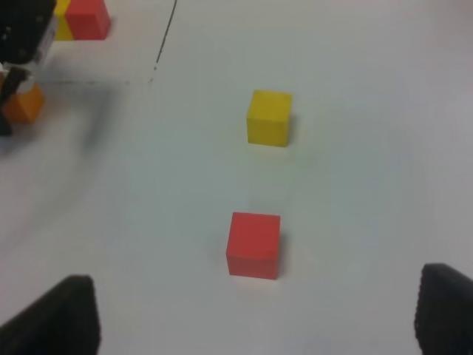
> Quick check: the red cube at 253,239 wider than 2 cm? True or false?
True.
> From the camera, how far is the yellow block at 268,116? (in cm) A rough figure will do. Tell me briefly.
The distance between the lens and the yellow block at 268,116 is 44 cm.
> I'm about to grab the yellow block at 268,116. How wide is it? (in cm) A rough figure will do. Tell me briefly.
A gripper closing on the yellow block at 268,116 needs an opening of about 4 cm.
